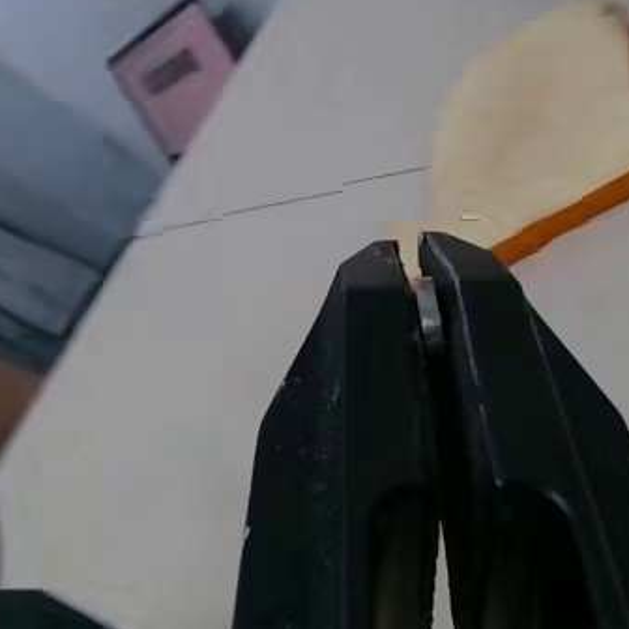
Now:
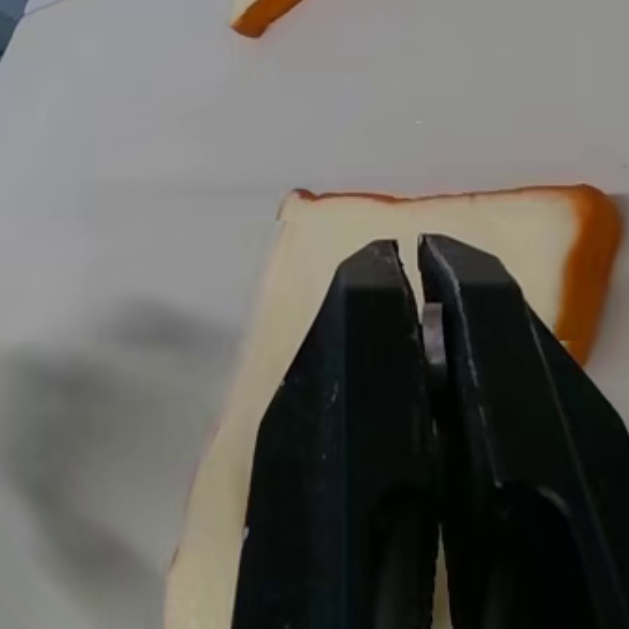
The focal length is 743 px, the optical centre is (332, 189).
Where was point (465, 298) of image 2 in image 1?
on the gripper
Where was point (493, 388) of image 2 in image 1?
on the gripper
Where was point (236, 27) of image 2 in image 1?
hidden
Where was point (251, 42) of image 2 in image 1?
hidden
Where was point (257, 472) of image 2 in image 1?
on the gripper
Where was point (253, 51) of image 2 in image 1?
hidden
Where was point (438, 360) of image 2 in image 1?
on the gripper
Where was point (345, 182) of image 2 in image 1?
hidden
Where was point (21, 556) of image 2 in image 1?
out of view
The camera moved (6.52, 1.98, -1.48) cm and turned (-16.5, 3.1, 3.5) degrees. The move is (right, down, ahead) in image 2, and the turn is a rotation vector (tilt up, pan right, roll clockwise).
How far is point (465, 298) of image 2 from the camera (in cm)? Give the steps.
Match in image 1: it moves with the camera, so can't triangulate
Estimated depth ≈ 7.7 cm
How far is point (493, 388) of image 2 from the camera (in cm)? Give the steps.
Match in image 1: it moves with the camera, so can't triangulate
Estimated depth ≈ 6.7 cm
